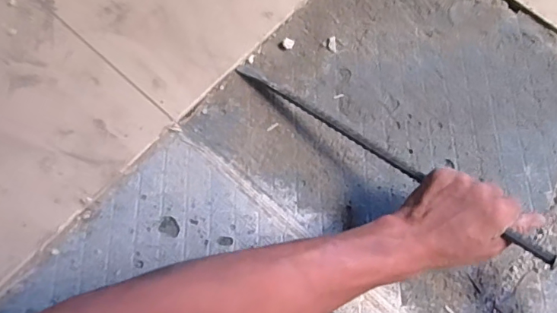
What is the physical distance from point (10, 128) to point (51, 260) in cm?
16.1

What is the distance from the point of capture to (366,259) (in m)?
0.383

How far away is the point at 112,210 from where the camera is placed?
58.4cm

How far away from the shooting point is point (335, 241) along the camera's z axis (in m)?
0.384

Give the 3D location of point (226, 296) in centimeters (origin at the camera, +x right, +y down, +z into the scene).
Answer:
(-2.9, 8.7, 32.1)

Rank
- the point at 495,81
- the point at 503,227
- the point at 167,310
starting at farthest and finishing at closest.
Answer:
the point at 495,81
the point at 503,227
the point at 167,310

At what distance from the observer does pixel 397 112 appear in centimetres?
55.9

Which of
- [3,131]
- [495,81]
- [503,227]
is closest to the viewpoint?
[503,227]

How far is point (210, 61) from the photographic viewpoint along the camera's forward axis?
616 millimetres

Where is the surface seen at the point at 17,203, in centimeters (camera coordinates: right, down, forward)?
(-27.0, 4.9, 59.9)

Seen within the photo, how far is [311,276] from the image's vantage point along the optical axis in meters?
0.360

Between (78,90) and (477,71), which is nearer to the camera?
(477,71)

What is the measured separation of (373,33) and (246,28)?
15.7cm

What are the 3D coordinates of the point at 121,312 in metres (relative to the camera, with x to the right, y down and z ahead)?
(-0.081, 0.084, 0.291)

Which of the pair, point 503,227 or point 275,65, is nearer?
point 503,227

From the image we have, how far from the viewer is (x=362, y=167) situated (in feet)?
1.801

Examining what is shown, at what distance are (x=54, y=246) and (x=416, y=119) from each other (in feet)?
1.359

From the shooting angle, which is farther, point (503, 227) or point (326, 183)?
point (326, 183)

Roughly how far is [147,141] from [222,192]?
0.345 ft

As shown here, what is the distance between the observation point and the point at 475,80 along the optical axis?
555mm

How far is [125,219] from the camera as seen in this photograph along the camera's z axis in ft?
1.904

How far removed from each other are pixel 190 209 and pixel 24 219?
172 millimetres

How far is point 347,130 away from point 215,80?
183mm
